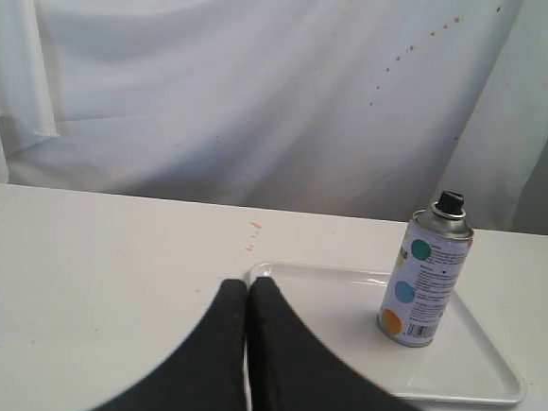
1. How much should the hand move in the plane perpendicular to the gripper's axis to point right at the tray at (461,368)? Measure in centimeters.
right by 22.2 cm, down by 25.6 cm
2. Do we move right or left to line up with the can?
right
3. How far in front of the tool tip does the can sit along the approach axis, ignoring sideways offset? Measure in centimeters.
around 31.6 cm
